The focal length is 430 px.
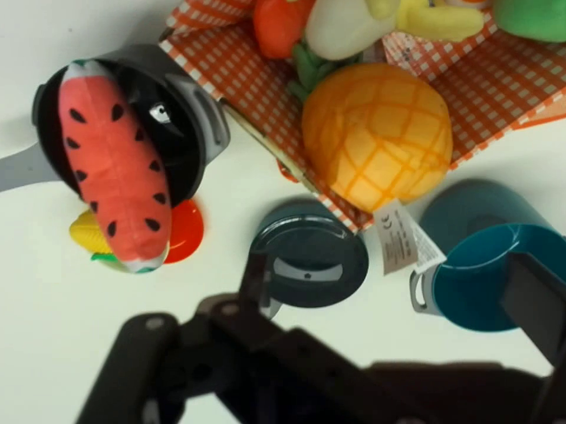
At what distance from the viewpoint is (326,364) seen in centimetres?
8.8

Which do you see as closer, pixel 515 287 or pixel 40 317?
pixel 515 287

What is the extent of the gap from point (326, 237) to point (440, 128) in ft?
0.584

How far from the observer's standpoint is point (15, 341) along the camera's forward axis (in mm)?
531

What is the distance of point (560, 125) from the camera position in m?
0.353

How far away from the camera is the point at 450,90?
0.312 m

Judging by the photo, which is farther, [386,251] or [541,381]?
[386,251]

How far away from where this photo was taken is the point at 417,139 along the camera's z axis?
0.228 meters

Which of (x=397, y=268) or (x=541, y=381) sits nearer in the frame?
(x=541, y=381)

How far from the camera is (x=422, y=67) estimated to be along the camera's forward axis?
0.332 m

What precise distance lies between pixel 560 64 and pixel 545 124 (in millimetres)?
113

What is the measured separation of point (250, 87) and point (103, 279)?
0.976 ft

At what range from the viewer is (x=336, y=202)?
0.972ft

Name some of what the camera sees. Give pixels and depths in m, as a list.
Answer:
- banana plushy [439,23]: 0.227 m

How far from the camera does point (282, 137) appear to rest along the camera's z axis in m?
0.283

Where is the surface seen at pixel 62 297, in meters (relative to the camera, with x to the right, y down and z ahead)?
(-0.244, 0.095, 0.490)

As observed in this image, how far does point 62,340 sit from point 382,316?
1.238ft

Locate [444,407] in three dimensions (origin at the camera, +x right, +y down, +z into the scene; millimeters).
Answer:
(32, 38, 83)
